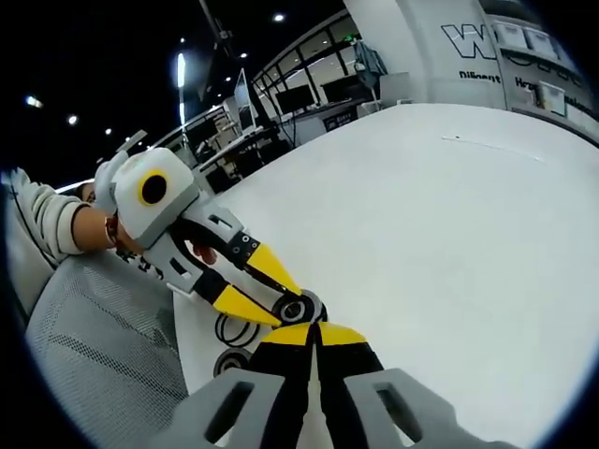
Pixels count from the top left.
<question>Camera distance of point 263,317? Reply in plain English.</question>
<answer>Maybe 0.123 meters.</answer>
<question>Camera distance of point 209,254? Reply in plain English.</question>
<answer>Maybe 0.182 meters.</answer>
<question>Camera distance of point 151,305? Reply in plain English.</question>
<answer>Maybe 0.214 meters.</answer>
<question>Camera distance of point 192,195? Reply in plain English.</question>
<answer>Maybe 0.155 meters.</answer>
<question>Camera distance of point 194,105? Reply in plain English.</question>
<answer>Maybe 3.457 meters.</answer>
